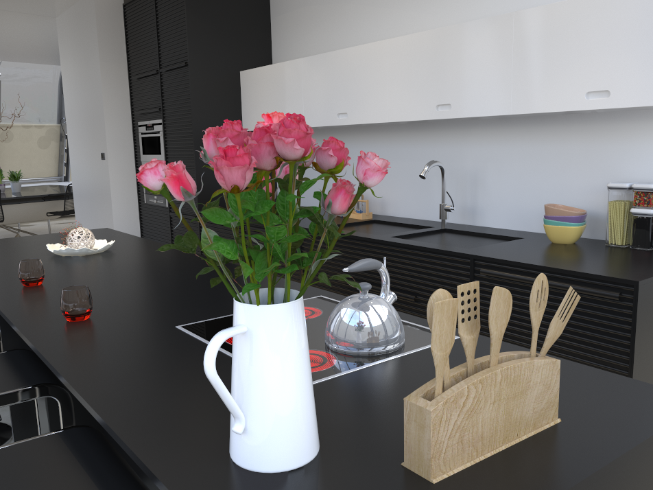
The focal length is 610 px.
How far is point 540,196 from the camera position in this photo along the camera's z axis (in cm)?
351

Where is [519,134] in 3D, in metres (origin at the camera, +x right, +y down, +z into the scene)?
(1.13, -0.65, 3.57)

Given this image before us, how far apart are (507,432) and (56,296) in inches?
71.1

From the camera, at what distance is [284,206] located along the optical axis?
97 cm

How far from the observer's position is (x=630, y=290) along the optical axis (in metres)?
2.34

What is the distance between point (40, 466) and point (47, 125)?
1252 centimetres

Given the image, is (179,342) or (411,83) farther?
(411,83)

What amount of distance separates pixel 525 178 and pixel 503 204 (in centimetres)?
22

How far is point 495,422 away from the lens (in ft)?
3.50

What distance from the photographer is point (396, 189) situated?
4441mm

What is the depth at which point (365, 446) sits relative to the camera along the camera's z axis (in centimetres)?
110

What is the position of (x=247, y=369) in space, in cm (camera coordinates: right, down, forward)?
(-13, 21, 101)

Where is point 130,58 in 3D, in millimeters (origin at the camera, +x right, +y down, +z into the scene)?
(-1943, -1847, 6033)

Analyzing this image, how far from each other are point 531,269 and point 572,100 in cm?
88

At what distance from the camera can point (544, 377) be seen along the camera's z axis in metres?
1.14

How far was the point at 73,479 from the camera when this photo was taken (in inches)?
48.2

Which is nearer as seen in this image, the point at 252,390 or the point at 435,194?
the point at 252,390

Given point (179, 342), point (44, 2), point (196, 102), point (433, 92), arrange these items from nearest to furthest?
1. point (179, 342)
2. point (433, 92)
3. point (196, 102)
4. point (44, 2)

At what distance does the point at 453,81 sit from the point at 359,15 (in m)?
1.39

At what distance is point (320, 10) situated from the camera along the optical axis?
4.88m

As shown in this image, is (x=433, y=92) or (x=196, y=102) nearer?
(x=433, y=92)

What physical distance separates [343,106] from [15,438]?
2.94m

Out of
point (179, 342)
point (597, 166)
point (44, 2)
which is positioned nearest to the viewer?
point (179, 342)
